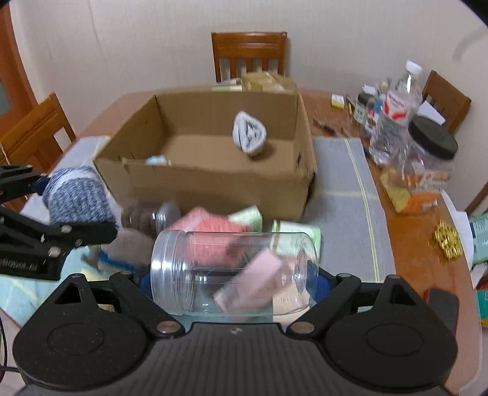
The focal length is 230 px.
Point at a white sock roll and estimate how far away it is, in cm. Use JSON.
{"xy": [249, 135], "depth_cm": 37.7}
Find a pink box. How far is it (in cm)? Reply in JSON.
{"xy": [252, 283], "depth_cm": 10.6}
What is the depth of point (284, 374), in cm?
3.9
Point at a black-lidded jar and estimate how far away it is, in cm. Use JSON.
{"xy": [427, 155], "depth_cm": 23.1}
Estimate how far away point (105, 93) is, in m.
1.282
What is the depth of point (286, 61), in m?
1.028
